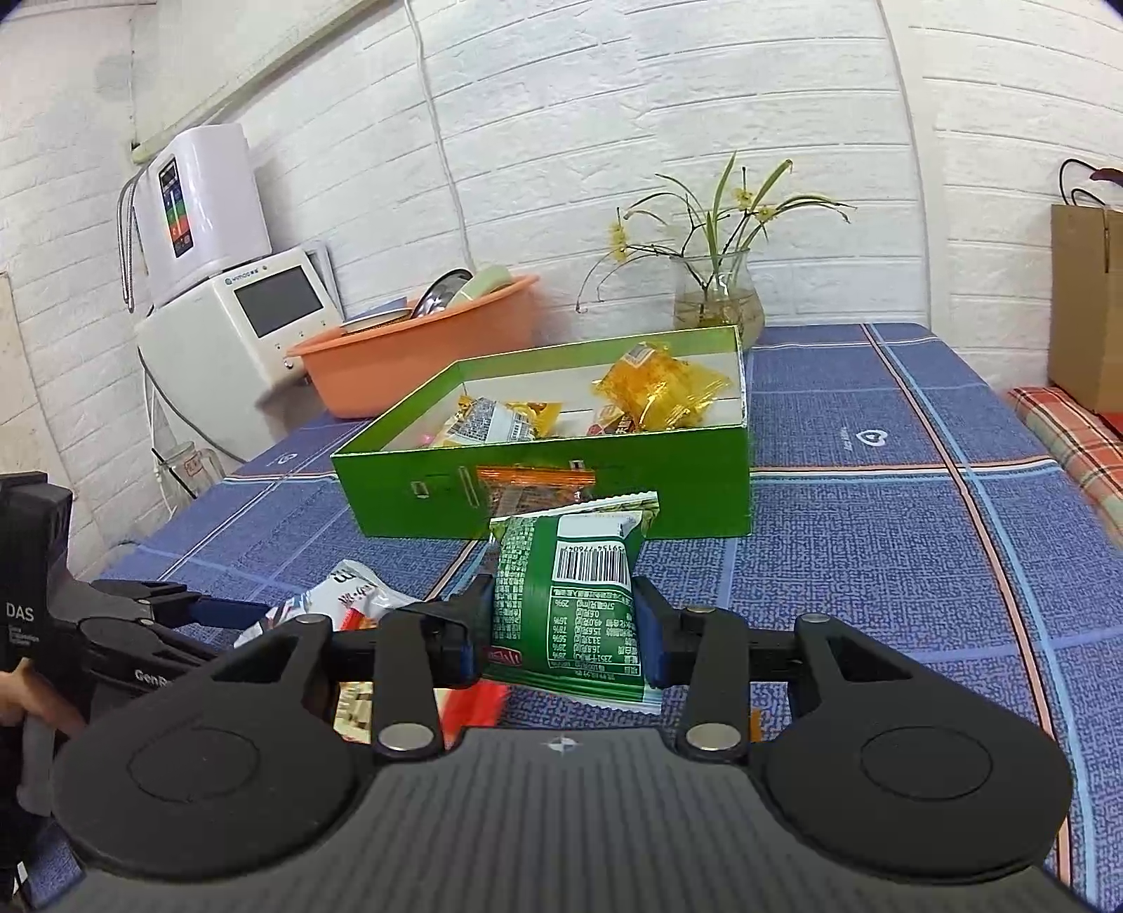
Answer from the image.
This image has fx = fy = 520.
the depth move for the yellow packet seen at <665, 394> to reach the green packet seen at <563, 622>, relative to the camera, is closer
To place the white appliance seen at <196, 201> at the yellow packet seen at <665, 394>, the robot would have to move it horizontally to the right in the image.
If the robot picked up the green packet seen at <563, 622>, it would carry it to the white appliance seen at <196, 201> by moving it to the left in the frame.
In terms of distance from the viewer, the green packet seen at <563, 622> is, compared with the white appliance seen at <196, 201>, closer.
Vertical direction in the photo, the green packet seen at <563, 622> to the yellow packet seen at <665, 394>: up.
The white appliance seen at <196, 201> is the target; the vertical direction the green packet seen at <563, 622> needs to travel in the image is up.
